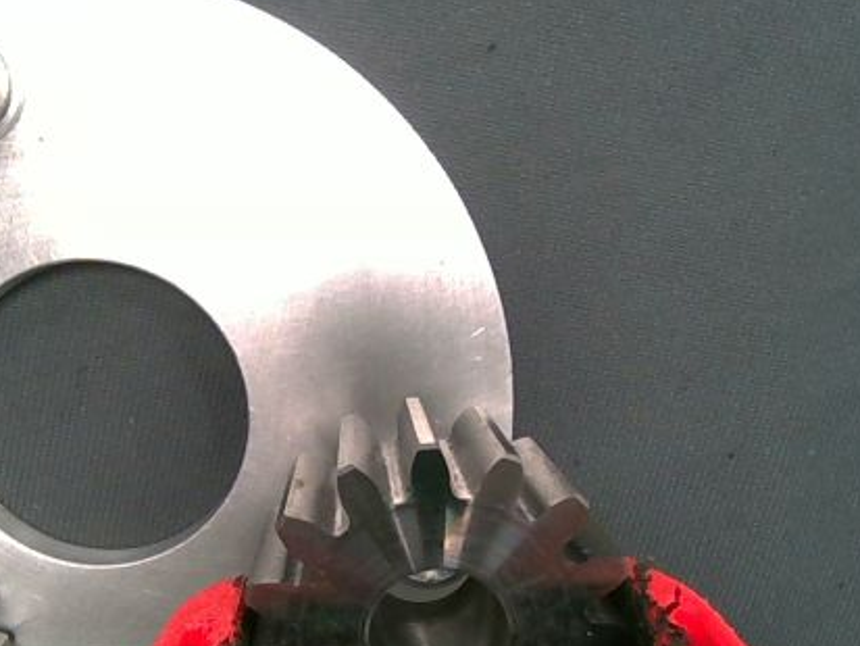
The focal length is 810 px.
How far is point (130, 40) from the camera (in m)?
0.123
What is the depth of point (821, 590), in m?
0.147
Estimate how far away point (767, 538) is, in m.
0.145
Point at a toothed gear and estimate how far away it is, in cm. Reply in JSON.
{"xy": [425, 592], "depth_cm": 9.1}
